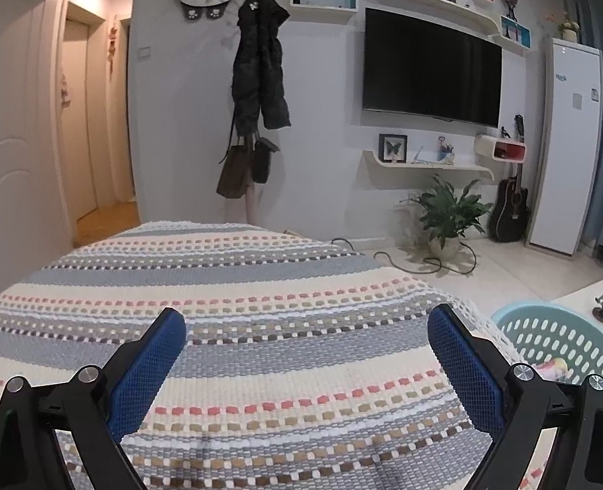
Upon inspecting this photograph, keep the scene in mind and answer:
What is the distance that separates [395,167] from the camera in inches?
65.93

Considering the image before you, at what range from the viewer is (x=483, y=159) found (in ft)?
6.122

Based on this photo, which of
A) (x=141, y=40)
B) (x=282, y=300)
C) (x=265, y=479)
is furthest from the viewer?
(x=141, y=40)

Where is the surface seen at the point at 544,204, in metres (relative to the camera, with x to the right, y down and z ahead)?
(1.895, -0.285, 1.792)

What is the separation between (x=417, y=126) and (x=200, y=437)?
1.944m

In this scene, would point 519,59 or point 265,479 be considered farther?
point 519,59

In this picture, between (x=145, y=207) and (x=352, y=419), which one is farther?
(x=145, y=207)

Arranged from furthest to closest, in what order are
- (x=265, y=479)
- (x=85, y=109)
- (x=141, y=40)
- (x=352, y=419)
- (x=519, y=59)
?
(x=85, y=109) > (x=519, y=59) > (x=141, y=40) > (x=352, y=419) > (x=265, y=479)

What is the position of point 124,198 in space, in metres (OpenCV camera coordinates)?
(-1.900, -0.473, 2.823)

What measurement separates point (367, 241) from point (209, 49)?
1.535m

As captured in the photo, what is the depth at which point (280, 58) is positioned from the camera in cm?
110.1

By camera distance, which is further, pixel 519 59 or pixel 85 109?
pixel 85 109

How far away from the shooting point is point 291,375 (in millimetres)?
216

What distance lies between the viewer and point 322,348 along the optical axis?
242mm

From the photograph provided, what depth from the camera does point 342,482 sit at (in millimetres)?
139

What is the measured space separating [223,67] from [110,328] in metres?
1.572

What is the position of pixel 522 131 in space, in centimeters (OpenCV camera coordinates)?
(174.6, -86.2, 180.4)

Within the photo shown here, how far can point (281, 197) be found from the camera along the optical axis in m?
1.767

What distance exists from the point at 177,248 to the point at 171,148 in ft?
4.639

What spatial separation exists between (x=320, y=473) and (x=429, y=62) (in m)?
1.964

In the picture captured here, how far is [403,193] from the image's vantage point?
188.1 centimetres

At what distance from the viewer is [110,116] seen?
8.017 feet

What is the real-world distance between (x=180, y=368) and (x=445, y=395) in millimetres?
205
